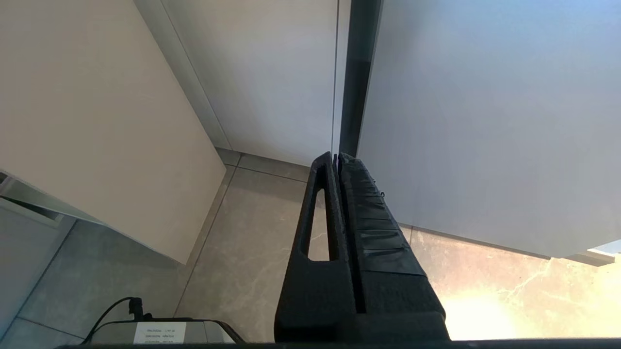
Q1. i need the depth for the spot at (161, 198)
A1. 65.0 cm

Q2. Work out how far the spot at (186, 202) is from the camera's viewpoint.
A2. 75.0 cm

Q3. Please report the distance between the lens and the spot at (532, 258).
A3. 87.7 cm

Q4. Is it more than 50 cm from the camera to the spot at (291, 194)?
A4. yes

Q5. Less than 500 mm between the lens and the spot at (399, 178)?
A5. no

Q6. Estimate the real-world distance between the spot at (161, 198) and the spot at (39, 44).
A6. 35.9 cm

